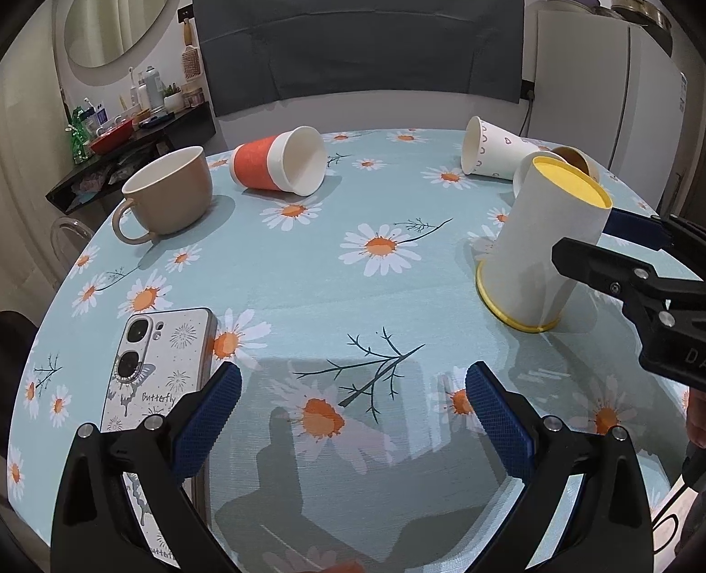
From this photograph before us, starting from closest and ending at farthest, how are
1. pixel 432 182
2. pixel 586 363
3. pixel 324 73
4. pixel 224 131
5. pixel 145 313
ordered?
1. pixel 586 363
2. pixel 145 313
3. pixel 432 182
4. pixel 324 73
5. pixel 224 131

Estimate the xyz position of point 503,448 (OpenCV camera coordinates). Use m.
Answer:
(0.049, 0.053, 0.071)

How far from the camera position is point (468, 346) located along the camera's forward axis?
0.493 feet

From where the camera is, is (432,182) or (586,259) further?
(432,182)

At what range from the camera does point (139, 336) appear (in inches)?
5.74

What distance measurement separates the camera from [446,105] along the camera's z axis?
2.712ft

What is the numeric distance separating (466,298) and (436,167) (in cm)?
21.1

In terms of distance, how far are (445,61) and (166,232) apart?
3.277ft

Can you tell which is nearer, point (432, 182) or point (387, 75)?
point (432, 182)

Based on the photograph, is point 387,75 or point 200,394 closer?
point 200,394

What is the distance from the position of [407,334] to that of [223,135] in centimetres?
102.0

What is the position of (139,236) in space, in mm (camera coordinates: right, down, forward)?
(-254, -60, 258)

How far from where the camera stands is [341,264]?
0.663 feet

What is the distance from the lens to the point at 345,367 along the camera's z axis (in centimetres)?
14.7

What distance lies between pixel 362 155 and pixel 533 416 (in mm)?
356

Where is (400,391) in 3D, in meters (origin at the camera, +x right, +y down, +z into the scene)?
(0.024, 0.054, 0.136)

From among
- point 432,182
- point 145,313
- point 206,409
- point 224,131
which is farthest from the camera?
point 224,131

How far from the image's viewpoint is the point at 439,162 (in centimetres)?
32.7

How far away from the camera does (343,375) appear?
5.67 inches

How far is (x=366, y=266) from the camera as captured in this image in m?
0.20

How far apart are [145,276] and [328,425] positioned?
0.21m

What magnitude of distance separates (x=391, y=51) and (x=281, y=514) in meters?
1.06

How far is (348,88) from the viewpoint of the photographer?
2.515ft
